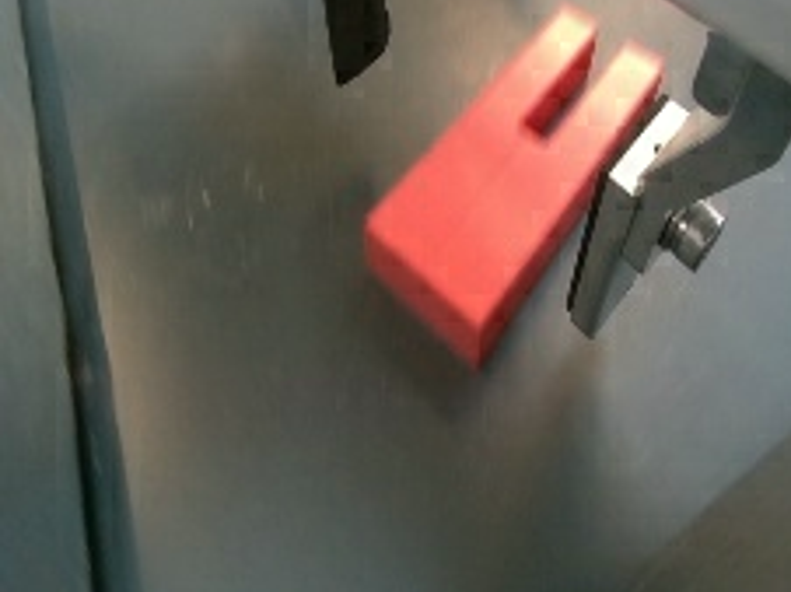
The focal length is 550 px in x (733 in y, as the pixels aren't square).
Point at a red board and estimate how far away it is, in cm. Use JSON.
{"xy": [467, 232], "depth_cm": 14.6}
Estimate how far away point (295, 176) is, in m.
0.175
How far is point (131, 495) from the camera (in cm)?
12.6
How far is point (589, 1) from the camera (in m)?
0.224
